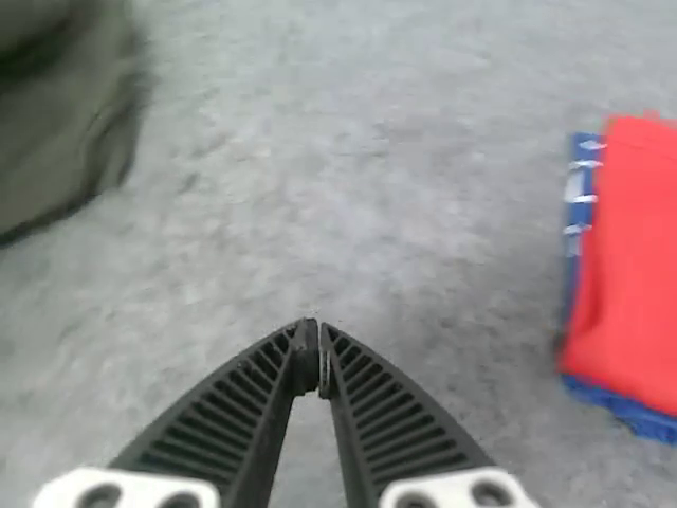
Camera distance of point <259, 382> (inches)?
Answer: Around 4.3in
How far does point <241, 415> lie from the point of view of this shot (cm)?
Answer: Around 9.6cm
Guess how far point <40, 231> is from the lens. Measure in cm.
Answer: Around 24.1cm
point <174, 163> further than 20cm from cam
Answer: Yes
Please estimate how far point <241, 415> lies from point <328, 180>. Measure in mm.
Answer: Around 180mm
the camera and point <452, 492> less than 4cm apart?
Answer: No
